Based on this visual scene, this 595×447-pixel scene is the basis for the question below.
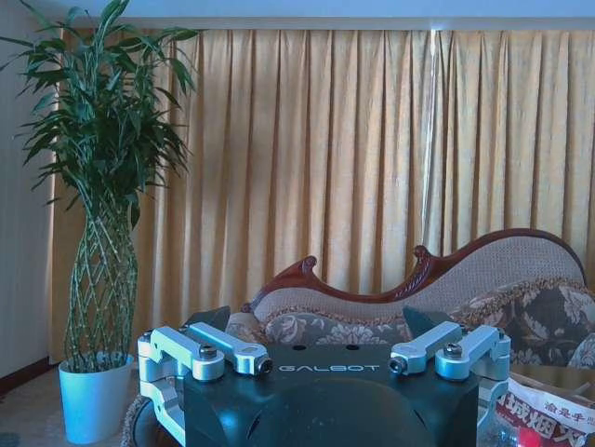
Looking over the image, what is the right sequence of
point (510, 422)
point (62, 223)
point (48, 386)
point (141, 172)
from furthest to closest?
point (62, 223), point (48, 386), point (141, 172), point (510, 422)

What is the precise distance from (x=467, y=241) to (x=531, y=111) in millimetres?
942

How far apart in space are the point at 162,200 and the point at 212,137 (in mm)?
544

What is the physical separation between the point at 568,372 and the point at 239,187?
207.8 cm

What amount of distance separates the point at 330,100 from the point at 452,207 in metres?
1.059

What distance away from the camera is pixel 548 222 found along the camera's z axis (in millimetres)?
2337

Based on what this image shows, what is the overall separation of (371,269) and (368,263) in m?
0.047

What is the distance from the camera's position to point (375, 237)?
2.390 metres

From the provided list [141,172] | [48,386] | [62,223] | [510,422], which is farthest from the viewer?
[62,223]

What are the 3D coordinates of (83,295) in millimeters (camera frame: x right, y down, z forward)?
(-1063, 331, 1791)

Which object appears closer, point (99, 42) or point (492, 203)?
point (99, 42)

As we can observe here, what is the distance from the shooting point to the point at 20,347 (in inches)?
89.63

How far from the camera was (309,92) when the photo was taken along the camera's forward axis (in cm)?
241.7

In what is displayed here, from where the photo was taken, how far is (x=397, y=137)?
2.369m

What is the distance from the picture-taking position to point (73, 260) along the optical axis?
8.043ft

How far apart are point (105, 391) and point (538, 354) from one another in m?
1.930

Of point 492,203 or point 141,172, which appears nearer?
point 141,172

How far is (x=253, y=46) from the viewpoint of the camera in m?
2.432

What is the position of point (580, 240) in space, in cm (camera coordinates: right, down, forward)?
(180.2, 7.9, 232.5)

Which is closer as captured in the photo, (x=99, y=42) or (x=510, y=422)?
(x=510, y=422)

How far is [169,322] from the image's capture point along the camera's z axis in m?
2.403

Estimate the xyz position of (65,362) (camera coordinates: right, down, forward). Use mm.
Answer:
(-1075, 617, 1671)

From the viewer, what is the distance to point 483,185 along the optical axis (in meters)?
2.378
